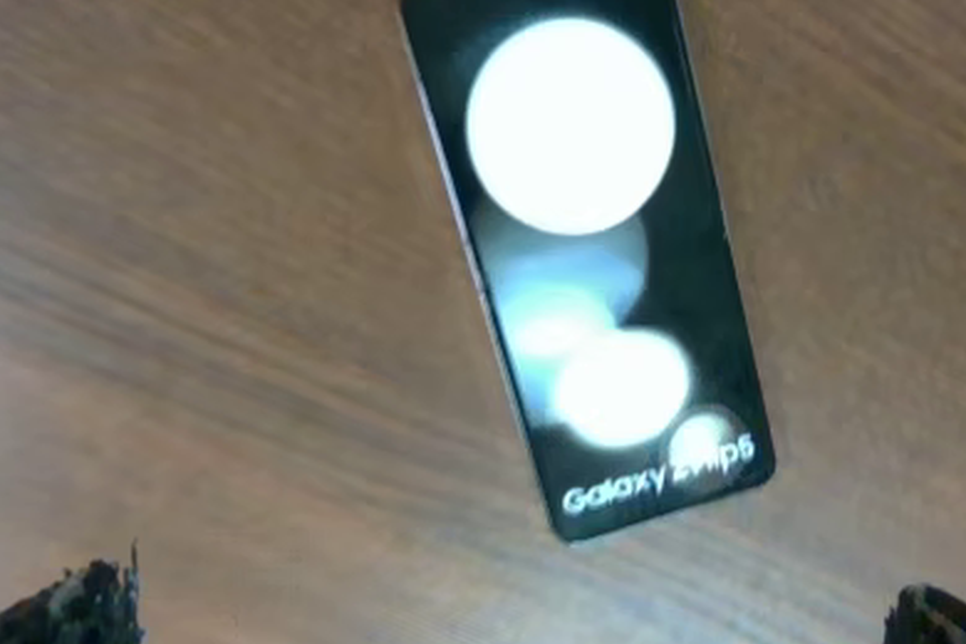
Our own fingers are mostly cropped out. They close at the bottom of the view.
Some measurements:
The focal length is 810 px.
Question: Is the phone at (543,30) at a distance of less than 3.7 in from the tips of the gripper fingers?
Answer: No.

